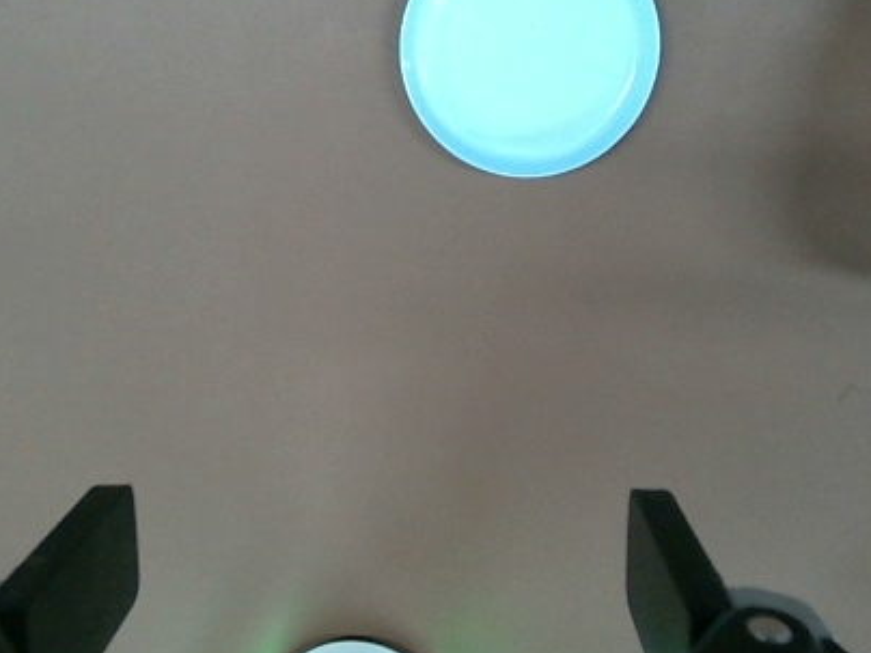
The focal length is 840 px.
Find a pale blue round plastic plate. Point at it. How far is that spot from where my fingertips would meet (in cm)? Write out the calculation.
Where the fingertips would meet: pixel (381, 536), depth ≈ 16.4 cm
Pale blue round plastic plate: pixel (529, 50), depth ≈ 60.8 cm
Ahead = object depth − fingertip depth = 60.8 − 16.4 = 44.4 cm
Right of the fingertips ≈ 8.0 cm
Down from the fingertips ≈ -18.6 cm
Distance = √(ahead² + right² + down²) = √(44.4² + 8.0² + (-18.6)²) = 48.8 cm
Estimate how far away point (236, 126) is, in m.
0.637
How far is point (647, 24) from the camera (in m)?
0.592
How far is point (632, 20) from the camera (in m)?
0.596
